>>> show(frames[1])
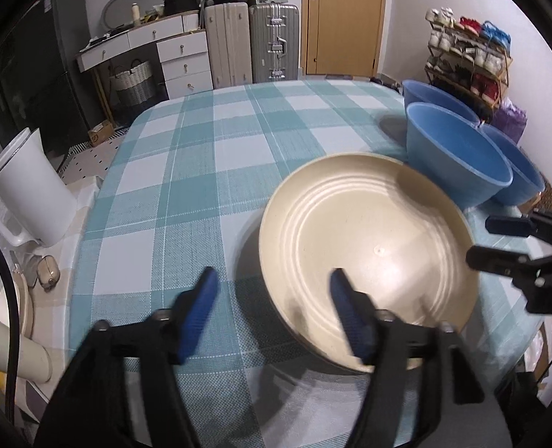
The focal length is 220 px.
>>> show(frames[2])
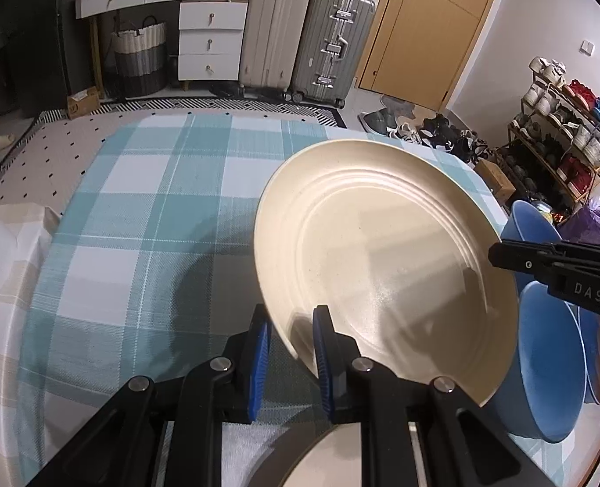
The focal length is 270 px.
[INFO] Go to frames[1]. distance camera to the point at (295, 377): 15 centimetres
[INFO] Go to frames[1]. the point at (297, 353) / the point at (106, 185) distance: 38 centimetres
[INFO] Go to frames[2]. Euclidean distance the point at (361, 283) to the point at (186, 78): 177 centimetres
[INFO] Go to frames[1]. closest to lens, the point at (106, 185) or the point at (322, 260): the point at (322, 260)
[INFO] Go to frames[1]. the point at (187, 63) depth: 130 centimetres
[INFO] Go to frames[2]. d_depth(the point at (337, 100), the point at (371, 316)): 145 centimetres
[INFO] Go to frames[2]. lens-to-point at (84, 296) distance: 20 centimetres
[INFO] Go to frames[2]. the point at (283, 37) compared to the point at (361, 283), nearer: the point at (361, 283)
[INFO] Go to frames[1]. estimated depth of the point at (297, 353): 17 centimetres
